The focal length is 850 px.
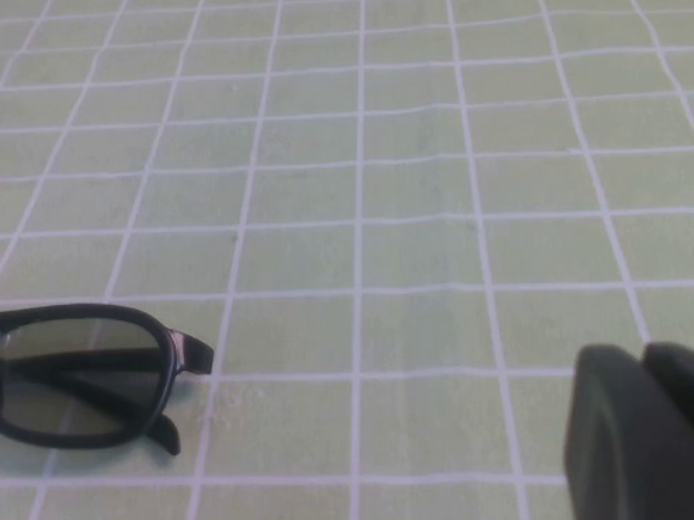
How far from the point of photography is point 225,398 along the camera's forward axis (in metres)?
0.30

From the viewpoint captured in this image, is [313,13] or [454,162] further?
[313,13]

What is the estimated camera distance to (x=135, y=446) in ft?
0.96

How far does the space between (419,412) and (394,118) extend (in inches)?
7.41

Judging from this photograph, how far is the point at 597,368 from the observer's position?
10.7cm

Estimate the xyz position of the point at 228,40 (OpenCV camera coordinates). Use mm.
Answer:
(-72, -134, 518)

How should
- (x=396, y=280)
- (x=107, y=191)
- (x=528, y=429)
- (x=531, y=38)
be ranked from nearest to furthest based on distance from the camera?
(x=528, y=429) → (x=396, y=280) → (x=107, y=191) → (x=531, y=38)

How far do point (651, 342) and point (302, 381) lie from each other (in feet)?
0.41

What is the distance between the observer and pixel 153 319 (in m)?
0.31

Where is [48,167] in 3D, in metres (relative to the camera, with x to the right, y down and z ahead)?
(-0.151, -0.047, 0.427)

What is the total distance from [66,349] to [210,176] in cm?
12.0

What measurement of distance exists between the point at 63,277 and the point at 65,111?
0.14m

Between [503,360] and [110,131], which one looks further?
[110,131]

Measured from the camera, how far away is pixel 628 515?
0.229 feet

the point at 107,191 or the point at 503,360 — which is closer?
the point at 503,360

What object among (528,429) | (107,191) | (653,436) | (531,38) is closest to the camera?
(653,436)

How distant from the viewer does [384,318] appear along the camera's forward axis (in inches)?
12.92

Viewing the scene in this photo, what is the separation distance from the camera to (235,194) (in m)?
0.40

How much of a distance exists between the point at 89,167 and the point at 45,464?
0.18 m

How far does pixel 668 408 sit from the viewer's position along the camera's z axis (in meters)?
0.10

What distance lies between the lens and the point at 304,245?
0.36m

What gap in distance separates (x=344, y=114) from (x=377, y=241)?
0.10m

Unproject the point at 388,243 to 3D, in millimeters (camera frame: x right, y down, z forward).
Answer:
(18, -7, 361)
